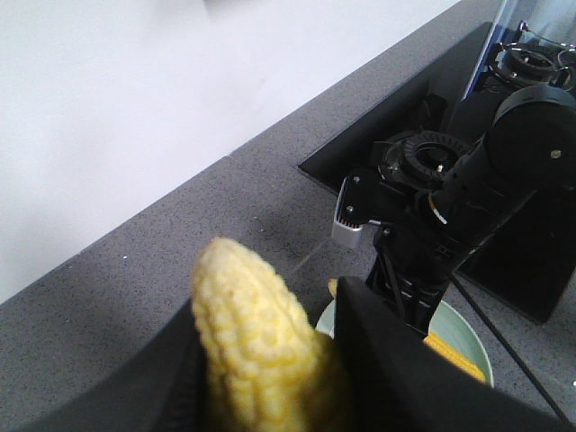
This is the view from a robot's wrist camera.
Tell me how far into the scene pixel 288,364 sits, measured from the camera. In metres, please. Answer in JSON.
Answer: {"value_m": 0.083}
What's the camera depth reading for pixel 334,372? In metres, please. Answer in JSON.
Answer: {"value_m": 0.074}
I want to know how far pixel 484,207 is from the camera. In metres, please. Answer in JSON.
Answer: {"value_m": 0.338}
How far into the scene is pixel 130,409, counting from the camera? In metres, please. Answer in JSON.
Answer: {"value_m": 0.064}
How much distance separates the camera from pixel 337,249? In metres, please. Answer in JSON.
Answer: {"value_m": 0.624}
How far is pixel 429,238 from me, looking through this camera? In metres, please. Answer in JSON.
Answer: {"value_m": 0.371}
